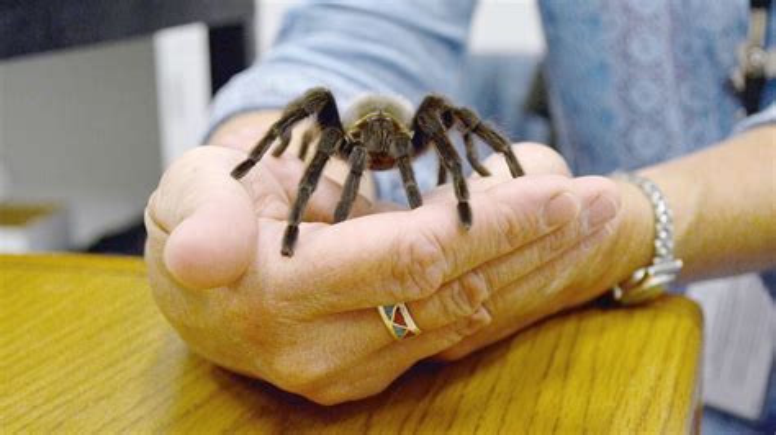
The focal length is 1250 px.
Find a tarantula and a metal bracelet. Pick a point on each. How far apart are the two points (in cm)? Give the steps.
Tarantula: pixel (378, 147), depth ~ 52.4 cm
Metal bracelet: pixel (662, 255), depth ~ 53.9 cm
Difference in the image plane ~ 13.0 cm
Depth difference = 53.9 - 52.4 = 1.5 cm
Straight-line distance = sqrt(difference in the image plane**2 + depth difference**2) = sqrt(13.0**2 + 1.5**2) = 13.1 cm
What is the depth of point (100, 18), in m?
0.643
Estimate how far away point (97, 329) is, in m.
0.490
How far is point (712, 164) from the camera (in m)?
0.600
